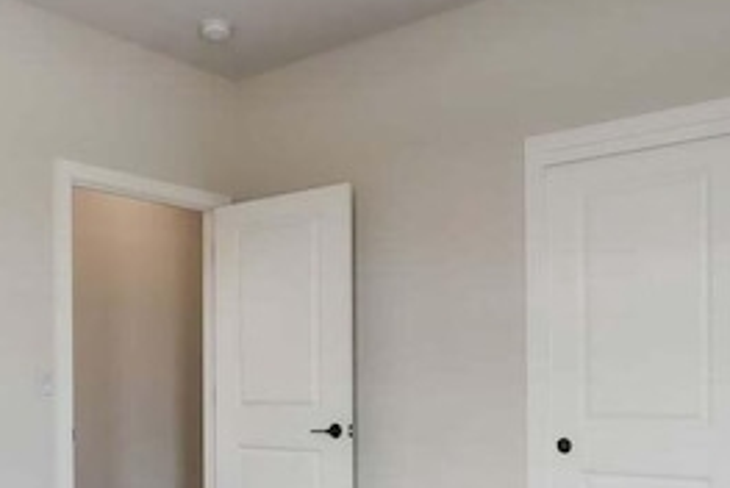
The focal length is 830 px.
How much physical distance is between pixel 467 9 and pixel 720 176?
51.8 inches

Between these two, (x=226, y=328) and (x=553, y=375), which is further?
(x=226, y=328)

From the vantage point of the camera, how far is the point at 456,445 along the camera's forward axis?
3.46m

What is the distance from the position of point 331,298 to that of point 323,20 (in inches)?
47.6

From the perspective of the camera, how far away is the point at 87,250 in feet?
16.4

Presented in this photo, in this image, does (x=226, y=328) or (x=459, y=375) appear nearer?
(x=459, y=375)

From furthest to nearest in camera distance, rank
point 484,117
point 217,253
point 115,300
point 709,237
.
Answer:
point 115,300, point 217,253, point 484,117, point 709,237

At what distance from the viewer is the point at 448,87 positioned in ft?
12.2

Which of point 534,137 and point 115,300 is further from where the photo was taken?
point 115,300

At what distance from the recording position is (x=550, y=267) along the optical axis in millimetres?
3305

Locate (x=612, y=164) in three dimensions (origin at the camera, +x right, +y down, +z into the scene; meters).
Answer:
(0.93, -0.28, 3.24)

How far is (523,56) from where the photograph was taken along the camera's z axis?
11.6ft

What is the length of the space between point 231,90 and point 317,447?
6.42ft

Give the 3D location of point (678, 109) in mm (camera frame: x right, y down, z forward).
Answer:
(1116, -459, 3098)

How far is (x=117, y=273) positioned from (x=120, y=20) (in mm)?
1798

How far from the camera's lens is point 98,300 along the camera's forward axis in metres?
4.99

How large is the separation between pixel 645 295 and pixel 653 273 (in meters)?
0.08

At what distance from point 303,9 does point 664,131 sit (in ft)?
5.19

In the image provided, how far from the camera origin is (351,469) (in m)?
3.64

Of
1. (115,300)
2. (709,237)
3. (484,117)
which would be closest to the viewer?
(709,237)

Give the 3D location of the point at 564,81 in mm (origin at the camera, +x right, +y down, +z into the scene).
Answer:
(779, -611, 3407)

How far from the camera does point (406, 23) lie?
3.87 meters

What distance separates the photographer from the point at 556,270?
329 centimetres
